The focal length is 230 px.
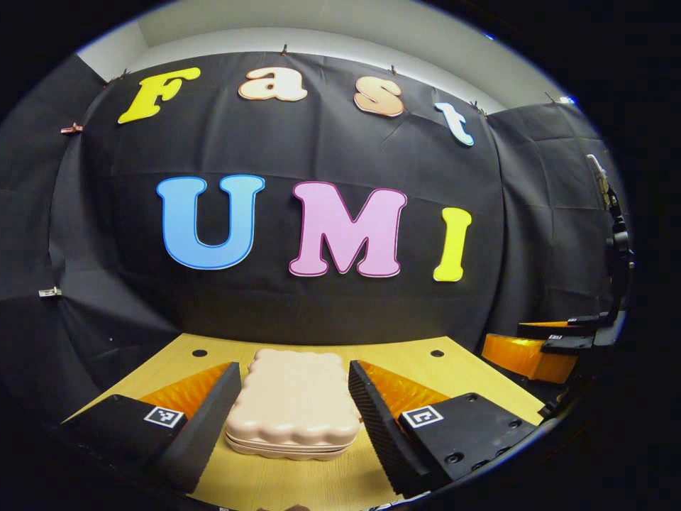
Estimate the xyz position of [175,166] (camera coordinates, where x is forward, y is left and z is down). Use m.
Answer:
(0.506, 0.484, -0.320)

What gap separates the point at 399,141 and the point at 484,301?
84.8cm

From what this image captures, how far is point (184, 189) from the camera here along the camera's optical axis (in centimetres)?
52.9

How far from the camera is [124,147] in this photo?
42.6 centimetres

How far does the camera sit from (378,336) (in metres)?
0.798

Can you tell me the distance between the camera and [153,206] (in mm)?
510

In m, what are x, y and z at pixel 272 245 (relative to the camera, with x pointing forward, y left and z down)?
(0.643, 0.198, -0.035)

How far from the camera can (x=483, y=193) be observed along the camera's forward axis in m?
0.787

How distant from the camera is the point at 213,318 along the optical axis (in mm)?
648

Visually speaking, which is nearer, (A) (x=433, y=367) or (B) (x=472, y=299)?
(A) (x=433, y=367)

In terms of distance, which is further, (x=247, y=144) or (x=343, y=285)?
(x=343, y=285)

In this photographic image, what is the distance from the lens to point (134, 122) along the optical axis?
414 millimetres

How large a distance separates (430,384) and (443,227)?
1.962 ft

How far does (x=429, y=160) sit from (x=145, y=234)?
1015mm

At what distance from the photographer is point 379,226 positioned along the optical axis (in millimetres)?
704

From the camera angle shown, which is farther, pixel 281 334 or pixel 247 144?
pixel 281 334

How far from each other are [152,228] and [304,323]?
0.620m

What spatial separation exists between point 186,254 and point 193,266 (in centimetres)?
4.9

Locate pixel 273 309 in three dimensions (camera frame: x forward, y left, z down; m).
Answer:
(0.687, 0.211, 0.197)

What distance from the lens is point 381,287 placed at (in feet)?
2.467

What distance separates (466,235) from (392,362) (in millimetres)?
594
